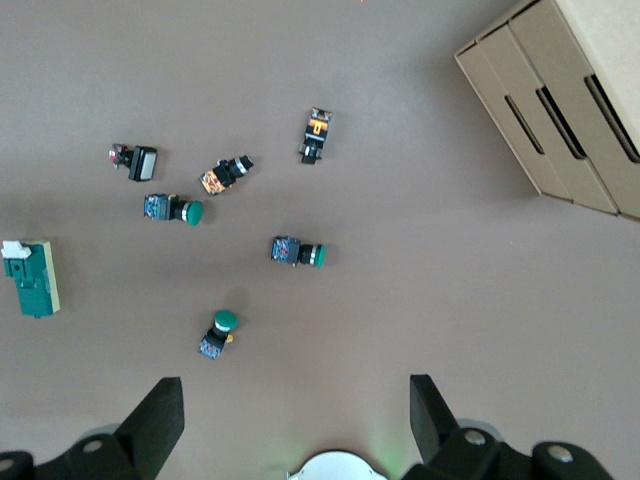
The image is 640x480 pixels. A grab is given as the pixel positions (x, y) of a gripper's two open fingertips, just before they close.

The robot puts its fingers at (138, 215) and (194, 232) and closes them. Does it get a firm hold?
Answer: No

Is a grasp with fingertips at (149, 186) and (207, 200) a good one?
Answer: No

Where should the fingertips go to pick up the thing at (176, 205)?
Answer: [[174, 224], [177, 188]]

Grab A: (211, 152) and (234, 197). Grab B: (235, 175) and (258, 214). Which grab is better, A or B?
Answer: A

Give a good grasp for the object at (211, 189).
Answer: [[216, 156], [240, 187]]

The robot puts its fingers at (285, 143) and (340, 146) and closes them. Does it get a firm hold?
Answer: Yes

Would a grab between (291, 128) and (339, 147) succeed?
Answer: Yes

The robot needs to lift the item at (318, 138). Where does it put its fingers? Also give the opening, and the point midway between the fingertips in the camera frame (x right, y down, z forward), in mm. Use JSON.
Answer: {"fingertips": [[299, 132], [331, 143]], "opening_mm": 49, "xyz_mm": [-10, -149, 555]}

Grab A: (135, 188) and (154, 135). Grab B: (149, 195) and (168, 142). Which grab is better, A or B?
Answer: A

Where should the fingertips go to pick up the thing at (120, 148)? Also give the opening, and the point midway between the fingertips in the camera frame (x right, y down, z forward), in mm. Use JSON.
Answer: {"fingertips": [[108, 150], [159, 170]], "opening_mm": 79, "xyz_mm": [-281, -121, 572]}

